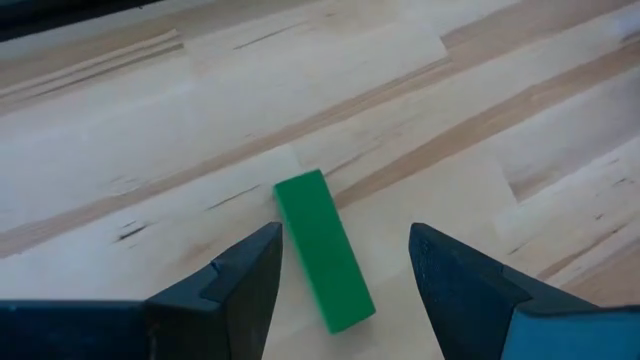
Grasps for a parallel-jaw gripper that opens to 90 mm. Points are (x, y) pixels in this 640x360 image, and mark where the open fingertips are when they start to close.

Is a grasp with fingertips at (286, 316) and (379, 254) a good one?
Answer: Yes

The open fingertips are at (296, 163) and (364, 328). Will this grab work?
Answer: Yes

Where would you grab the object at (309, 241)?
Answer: [[276, 267], [362, 231]]

